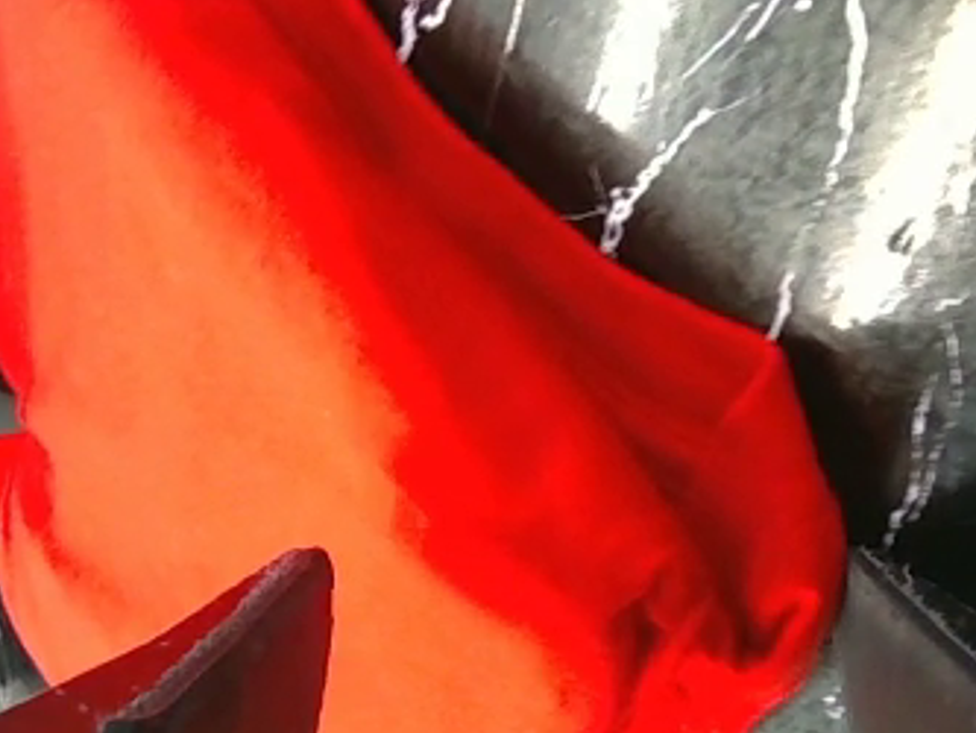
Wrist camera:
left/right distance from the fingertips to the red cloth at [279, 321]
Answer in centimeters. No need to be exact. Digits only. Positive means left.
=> 4
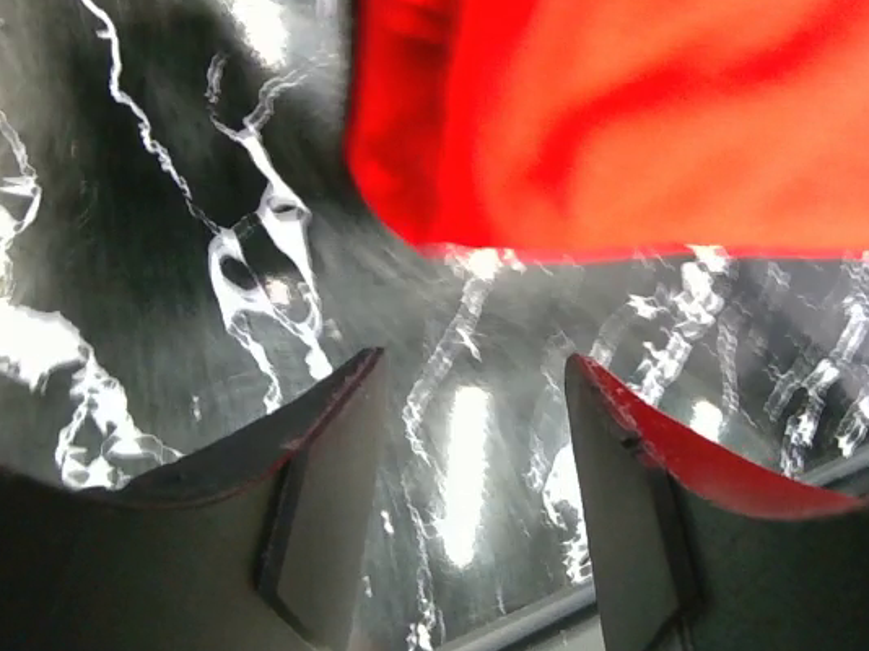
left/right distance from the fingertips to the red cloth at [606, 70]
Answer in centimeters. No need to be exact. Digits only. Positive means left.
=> -3
